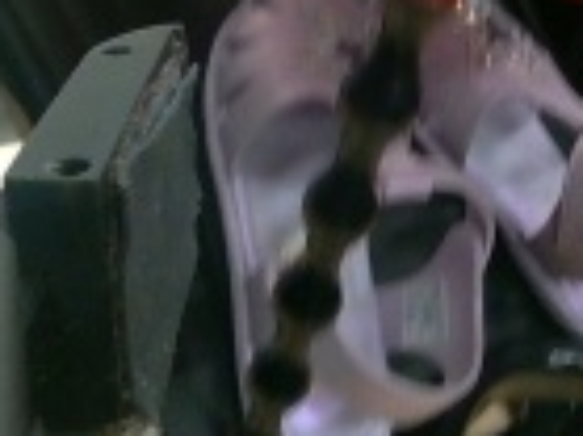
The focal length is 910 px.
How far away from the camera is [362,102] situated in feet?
0.570

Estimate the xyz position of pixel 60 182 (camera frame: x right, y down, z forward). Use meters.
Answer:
(-0.019, -0.003, 0.077)

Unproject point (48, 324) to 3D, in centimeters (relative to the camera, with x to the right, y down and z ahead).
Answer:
(-2.1, 0.9, 8.3)

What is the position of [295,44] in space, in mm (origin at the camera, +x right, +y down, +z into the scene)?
(2, -62, 317)

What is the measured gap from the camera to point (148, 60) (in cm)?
9.9

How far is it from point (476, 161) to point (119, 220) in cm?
29.7

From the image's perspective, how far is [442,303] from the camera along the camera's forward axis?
29.0 centimetres

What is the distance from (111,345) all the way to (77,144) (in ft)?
0.059

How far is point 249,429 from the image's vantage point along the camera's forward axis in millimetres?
237

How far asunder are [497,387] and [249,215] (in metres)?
0.114

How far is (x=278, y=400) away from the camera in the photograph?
228 mm

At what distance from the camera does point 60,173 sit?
0.080 metres

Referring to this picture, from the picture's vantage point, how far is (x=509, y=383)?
0.340 metres

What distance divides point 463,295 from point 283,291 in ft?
0.321

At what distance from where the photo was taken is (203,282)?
1.005 feet

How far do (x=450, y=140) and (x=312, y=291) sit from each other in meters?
0.176

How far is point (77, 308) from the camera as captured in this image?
82 mm
